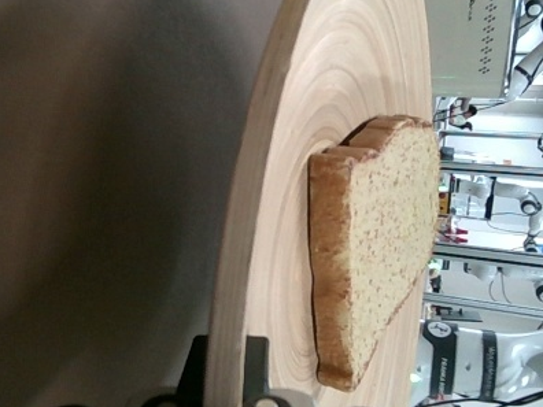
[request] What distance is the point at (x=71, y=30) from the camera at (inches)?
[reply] About 6.2 in.
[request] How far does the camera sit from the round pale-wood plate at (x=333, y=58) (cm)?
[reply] About 21.6 cm.
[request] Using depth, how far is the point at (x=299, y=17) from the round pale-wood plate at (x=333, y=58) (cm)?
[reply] About 9.0 cm.
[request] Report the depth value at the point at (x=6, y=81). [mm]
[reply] About 138 mm.
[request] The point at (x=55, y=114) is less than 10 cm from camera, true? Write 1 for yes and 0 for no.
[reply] 0
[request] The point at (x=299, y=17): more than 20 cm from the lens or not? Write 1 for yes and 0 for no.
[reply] 0
